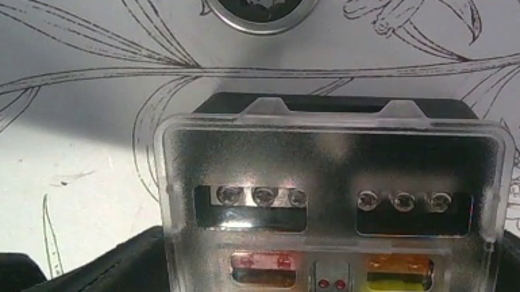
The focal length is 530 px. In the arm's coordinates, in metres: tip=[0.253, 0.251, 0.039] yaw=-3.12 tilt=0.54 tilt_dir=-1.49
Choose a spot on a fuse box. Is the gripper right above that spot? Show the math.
Fuse box: pixel (330, 258)
Spot straight below the gripper: (316, 243)
Offset right in the picture ≈ 0.004 m
Offset up in the picture ≈ 0.002 m
Picture right, in the arm's axes = (cos(yaw), sin(yaw)) = (cos(-3.12), sin(-3.12)) = (-1.000, -0.022)
Picture up, in the arm's axes = (-sin(yaw), cos(yaw)) = (0.022, -1.000)
Move = offset right × picture right + offset up × picture up = 0.004 × (-1.000, -0.022) + 0.002 × (0.022, -1.000) = (-0.004, -0.002) m
Target = tip + move = (0.253, 0.251) + (-0.004, -0.002) = (0.249, 0.249) m
Length of the move = √((-0.004)² + (-0.002)²) = 0.004 m
Lined up (within 0.02 m)? 0.004 < 0.02, so yes
